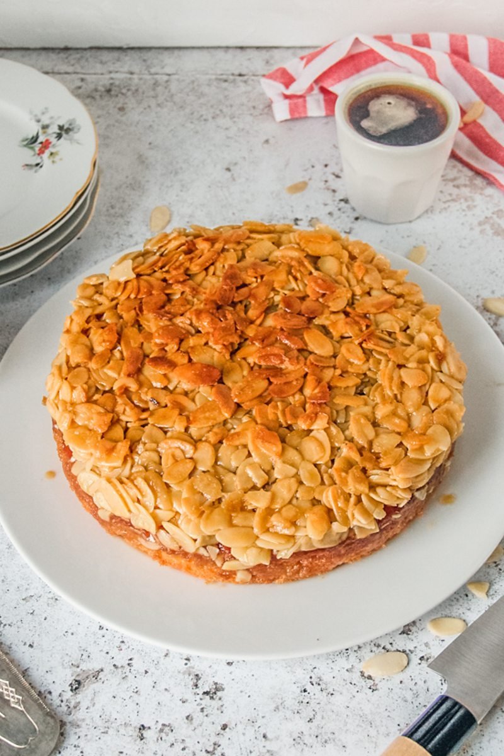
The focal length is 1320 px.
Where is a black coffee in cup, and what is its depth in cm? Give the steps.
Pixel: (397, 114)
Endpoints: (347, 111), (447, 118)
Size in pixels = sqrt((447 - 347)^2 + (118 - 111)^2) = 100 px
Physical size: about 6.0 cm
Depth = focal length * physical size / size in pixels = 1320 * 6.0 / 100 = 79.2 cm
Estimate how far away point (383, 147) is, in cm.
75.5
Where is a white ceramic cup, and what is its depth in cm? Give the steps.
Pixel: (394, 165)
Endpoints: (386, 222), (401, 74)
Size in pixels = sqrt((401 - 386)^2 + (222 - 74)^2) = 149 px
Physical size: about 8.8 cm
Depth = focal length * physical size / size in pixels = 1320 * 8.8 / 149 = 78.0 cm
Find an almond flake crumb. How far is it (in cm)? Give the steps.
Pixel: (385, 664)
Endpoints: (362, 669), (407, 659)
Size in pixels = sqrt((407 - 362)^2 + (669 - 659)^2) = 46 px
Physical size: about 2.2 cm
Depth = focal length * physical size / size in pixels = 1320 * 2.2 / 46 = 63.1 cm
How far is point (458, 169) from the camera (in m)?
0.845
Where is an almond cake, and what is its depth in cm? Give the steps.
Pixel: (253, 400)
Endpoints: (48, 394), (462, 406)
Size in pixels = sqrt((462 - 48)^2 + (406 - 394)^2) = 414 px
Physical size: about 19.9 cm
Depth = focal length * physical size / size in pixels = 1320 * 19.9 / 414 = 63.4 cm
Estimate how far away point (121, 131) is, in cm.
88.2
